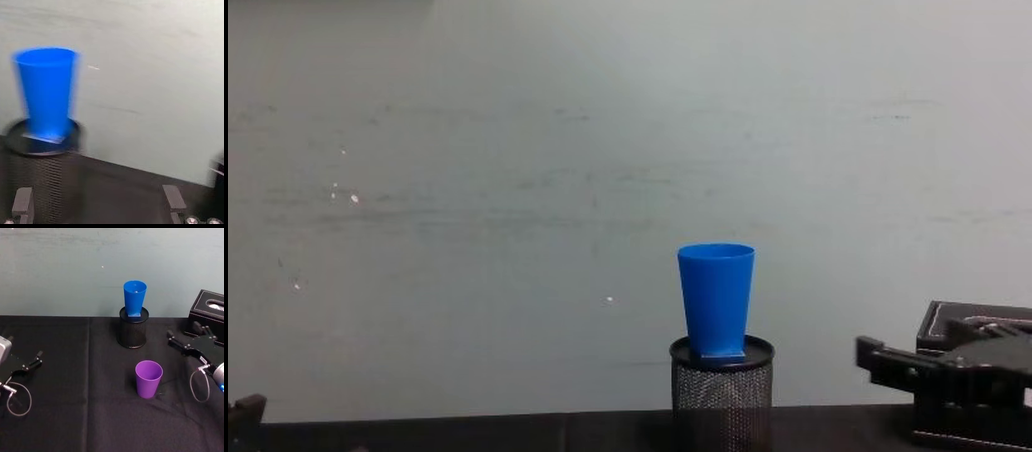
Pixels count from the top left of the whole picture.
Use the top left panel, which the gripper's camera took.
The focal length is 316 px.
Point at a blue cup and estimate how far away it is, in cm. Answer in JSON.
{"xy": [47, 93], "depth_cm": 29.1}
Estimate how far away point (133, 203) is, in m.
0.364
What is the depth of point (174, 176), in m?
0.698
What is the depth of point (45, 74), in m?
0.281
